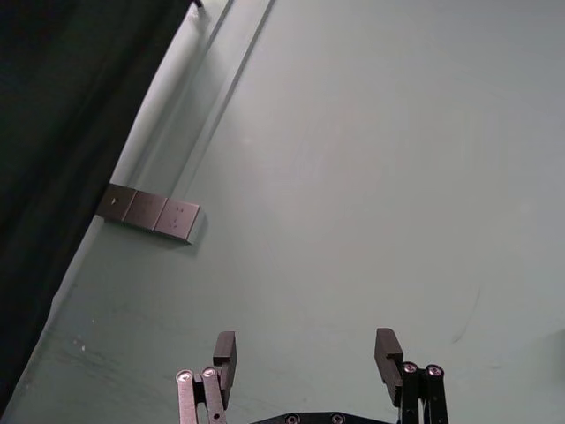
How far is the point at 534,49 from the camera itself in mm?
828

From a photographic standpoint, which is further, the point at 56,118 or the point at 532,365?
the point at 56,118

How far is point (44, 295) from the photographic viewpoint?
30.11 inches

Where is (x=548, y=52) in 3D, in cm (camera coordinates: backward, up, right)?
(-81.9, 38.0, 63.4)

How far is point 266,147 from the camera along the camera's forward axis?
868 mm

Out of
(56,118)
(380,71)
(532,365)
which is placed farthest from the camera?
(380,71)

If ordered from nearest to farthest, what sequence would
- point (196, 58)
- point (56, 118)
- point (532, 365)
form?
1. point (532, 365)
2. point (56, 118)
3. point (196, 58)

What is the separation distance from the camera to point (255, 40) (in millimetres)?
1012

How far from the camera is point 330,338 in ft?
2.241

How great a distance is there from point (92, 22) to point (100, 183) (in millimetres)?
375

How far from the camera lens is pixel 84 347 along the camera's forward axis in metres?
0.759

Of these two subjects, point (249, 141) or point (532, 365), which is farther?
point (249, 141)

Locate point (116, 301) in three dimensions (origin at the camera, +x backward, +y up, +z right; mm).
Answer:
(-786, -202, -375)

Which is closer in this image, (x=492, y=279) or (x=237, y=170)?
(x=492, y=279)

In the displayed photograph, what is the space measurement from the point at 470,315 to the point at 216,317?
0.502 m

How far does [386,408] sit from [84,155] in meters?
0.847

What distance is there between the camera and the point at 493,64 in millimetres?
835

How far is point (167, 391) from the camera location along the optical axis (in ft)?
2.286

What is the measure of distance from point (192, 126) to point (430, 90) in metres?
0.611

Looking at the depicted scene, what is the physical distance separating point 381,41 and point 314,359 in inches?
31.84

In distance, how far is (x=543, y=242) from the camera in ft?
2.199

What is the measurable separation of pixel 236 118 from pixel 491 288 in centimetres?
70.1

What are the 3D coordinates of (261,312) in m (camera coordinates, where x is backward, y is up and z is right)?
(-0.724, -0.207, -0.041)
